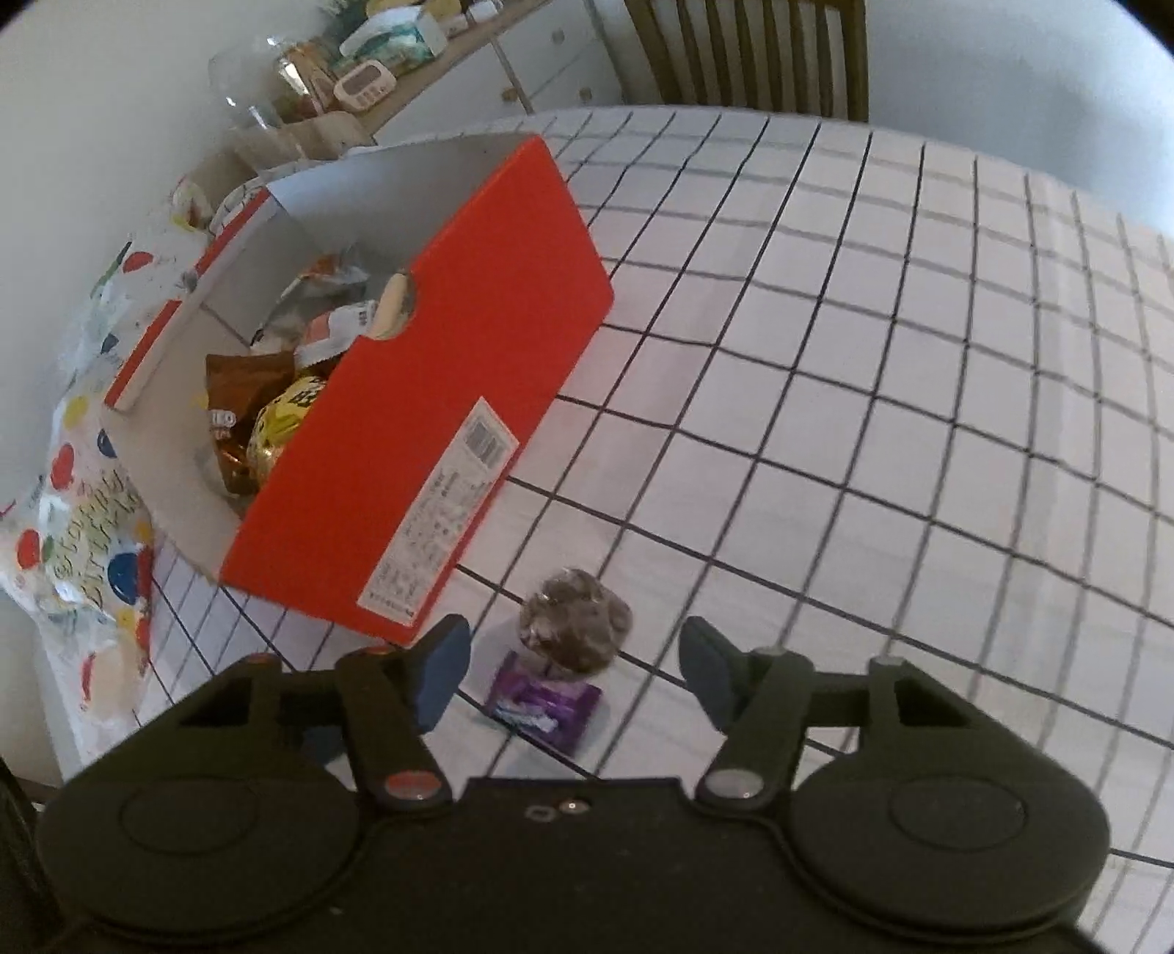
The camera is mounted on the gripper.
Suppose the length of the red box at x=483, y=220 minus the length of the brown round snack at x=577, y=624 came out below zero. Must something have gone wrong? Yes.
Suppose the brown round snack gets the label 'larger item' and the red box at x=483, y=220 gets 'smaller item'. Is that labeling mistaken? Yes.
